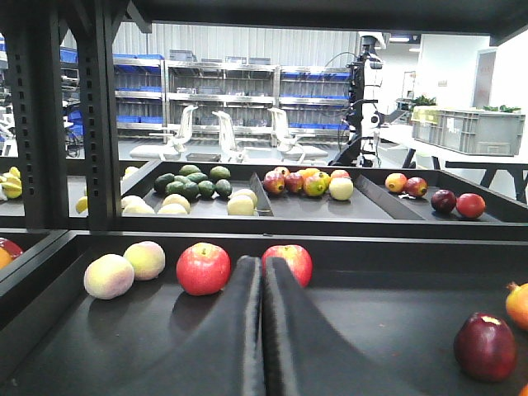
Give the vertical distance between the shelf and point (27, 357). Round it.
about 0.00 m
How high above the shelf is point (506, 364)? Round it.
about 0.05 m
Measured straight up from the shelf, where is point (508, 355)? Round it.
about 0.06 m
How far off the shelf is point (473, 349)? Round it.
about 0.06 m
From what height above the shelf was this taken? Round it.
about 0.39 m
